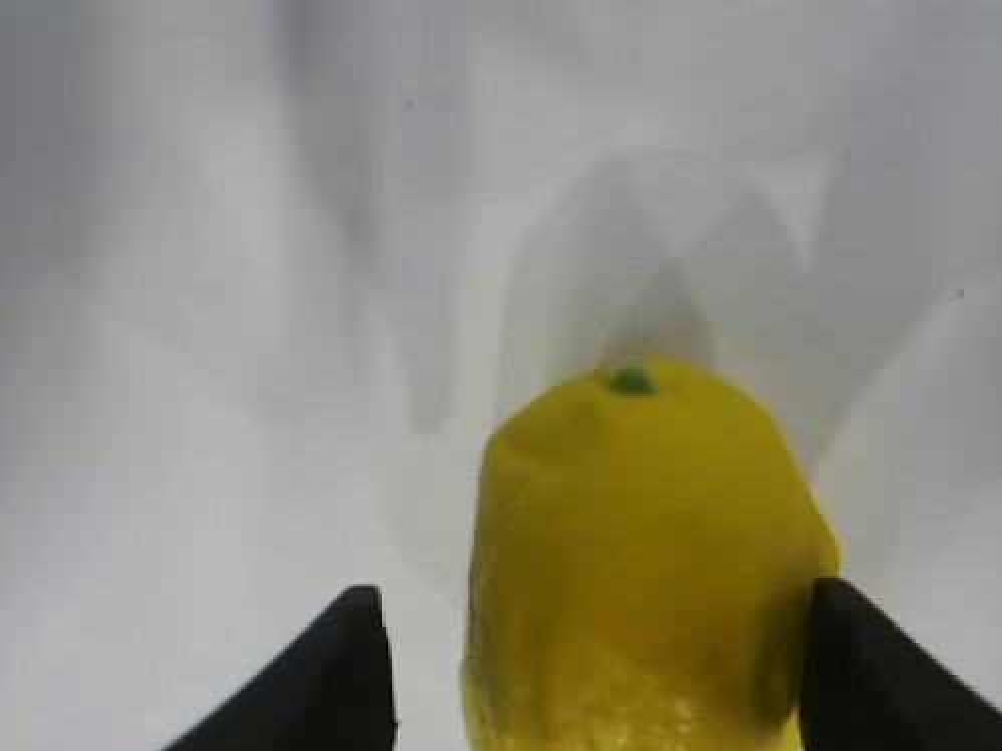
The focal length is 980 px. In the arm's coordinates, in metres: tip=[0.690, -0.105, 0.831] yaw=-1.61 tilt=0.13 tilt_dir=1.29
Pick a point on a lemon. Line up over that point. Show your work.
Lemon: at (635, 625)
Going straight down, the gripper lands at: (589, 652)
Offset right in the picture ≈ 0.006 m
Offset up in the picture ≈ 0.007 m
Picture right, in the arm's axes = (cos(yaw), sin(yaw)) = (cos(-1.61), sin(-1.61)) = (-0.039, -0.999)
Picture up, in the arm's axes = (-sin(yaw), cos(yaw)) = (0.999, -0.039)
Move = offset right · picture right + offset up · picture up = 0.006 · (-0.039, -0.999) + 0.007 · (0.999, -0.039) = (0.007, -0.006) m
New position = tip + move = (0.690, -0.105) + (0.007, -0.006) = (0.697, -0.111) m
Length of the move = √(0.007² + (-0.006)²) = 0.009 m
Already lined up (within 0.02 m)? 0.009 < 0.02, so yes
